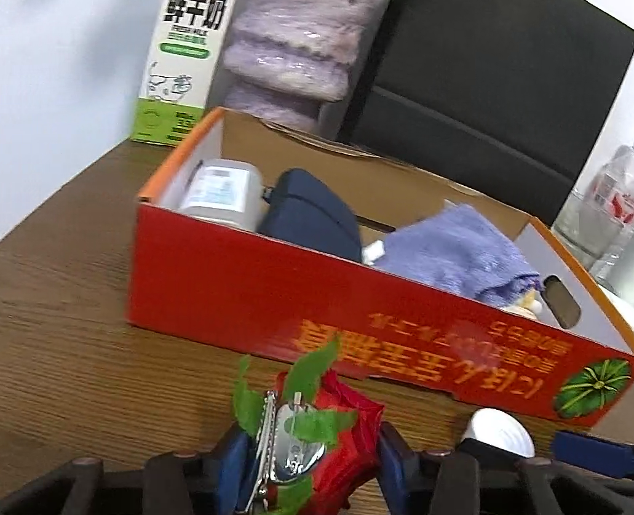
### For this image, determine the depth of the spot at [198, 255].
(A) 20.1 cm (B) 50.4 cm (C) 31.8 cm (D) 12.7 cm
A

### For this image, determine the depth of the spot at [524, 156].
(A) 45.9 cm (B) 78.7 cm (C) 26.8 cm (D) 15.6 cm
A

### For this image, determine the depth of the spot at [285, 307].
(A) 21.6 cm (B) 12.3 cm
A

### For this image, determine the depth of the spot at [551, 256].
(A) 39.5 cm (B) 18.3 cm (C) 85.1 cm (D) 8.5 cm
A

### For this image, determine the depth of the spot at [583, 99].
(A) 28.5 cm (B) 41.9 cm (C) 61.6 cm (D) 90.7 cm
B

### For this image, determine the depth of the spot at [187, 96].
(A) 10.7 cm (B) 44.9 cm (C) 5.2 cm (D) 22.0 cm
B

